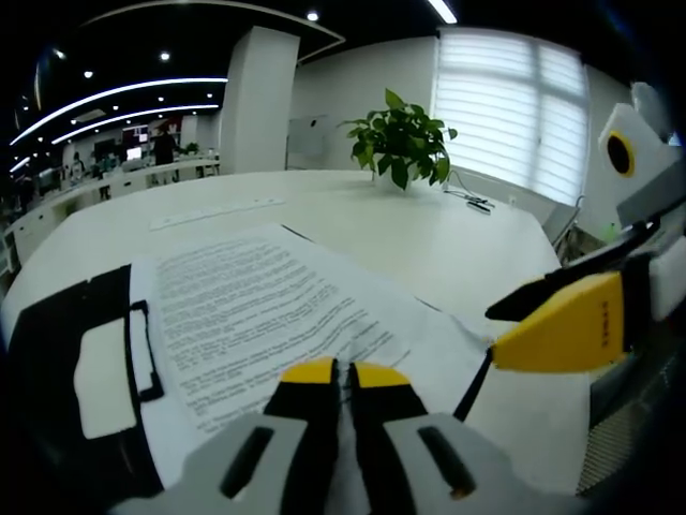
Operator: Distance of the surface at (189, 140) from the lens?
Robot: approximately 15.7 feet
Operator: Could you figure out which of the surface at (153, 231) and the surface at (478, 86) is farther away?
Robot: the surface at (478, 86)
Operator: Could you work out the distance between the surface at (478, 86) and the surface at (153, 231)?
Robot: approximately 8.9 feet
Operator: distance the surface at (211, 136) and the surface at (221, 292)
Robot: approximately 24.4 feet
Operator: Is the distance from the camera to the surface at (302, 88) smaller than the distance from the camera to the surface at (221, 292)? Write 1 for yes and 0 for no.
Robot: 0
Operator: Is the distance from the camera to the surface at (211, 136) smaller than the distance from the camera to the surface at (429, 212)? Write 1 for yes and 0 for no.
Robot: 0
